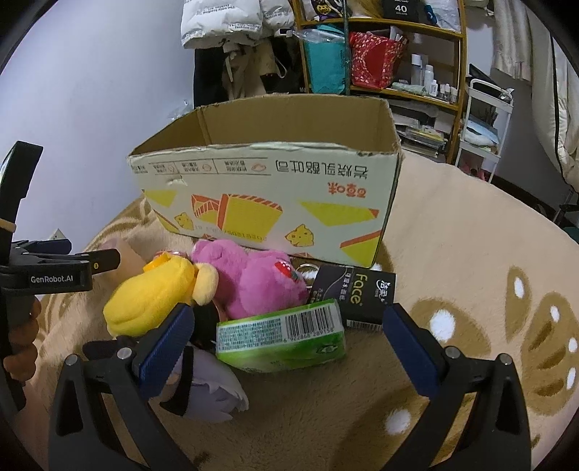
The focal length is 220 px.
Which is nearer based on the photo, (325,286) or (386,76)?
(325,286)

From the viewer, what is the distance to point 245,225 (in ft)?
0.632

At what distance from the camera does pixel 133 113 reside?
75.6 cm

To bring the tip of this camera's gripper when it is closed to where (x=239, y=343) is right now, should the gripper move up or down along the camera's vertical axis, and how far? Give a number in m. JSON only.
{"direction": "down", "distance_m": 0.022}

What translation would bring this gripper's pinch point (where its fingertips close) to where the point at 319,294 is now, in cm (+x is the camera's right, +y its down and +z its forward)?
(2.2, 0.3, 3.3)

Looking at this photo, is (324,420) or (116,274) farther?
(116,274)

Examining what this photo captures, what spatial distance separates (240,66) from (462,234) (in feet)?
3.342

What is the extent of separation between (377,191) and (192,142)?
0.829 ft

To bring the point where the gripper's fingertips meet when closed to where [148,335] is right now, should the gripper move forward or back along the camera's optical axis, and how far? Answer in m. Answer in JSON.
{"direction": "back", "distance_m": 0.058}

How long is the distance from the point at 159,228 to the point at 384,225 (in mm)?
276

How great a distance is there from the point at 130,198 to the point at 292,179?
1.167 meters

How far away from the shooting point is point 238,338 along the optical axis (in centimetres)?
11.9

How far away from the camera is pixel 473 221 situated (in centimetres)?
21.0

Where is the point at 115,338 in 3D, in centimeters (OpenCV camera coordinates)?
(-12.1, 6.8, 11.0)

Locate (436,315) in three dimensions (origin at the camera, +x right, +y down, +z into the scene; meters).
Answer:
(0.125, 0.062, 0.151)

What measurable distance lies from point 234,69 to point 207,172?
3.054 feet

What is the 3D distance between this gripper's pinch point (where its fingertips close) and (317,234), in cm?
6.5

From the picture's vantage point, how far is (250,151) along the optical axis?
0.429 ft

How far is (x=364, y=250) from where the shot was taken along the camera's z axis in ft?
0.565

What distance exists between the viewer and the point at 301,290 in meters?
0.157

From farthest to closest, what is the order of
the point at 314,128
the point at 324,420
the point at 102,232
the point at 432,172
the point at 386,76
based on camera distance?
the point at 386,76
the point at 102,232
the point at 432,172
the point at 314,128
the point at 324,420

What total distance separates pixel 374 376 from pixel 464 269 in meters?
0.139

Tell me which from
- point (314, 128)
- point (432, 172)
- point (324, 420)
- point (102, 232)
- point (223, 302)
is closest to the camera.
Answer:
point (324, 420)

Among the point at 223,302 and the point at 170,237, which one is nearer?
the point at 223,302

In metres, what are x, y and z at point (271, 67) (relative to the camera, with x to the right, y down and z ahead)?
(-0.081, -0.804, 0.811)

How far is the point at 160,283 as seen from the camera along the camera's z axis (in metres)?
0.120

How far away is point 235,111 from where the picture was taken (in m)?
0.251
